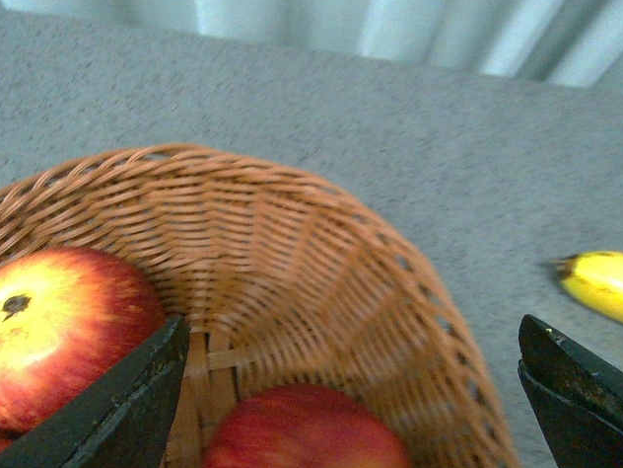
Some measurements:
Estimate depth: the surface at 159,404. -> 83mm
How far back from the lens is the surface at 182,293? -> 206mm
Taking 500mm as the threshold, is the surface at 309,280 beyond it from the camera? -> No
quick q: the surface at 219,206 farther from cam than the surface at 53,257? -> Yes
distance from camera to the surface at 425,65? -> 367mm
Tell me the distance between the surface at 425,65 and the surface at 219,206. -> 271mm
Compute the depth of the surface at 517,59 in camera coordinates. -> 361mm
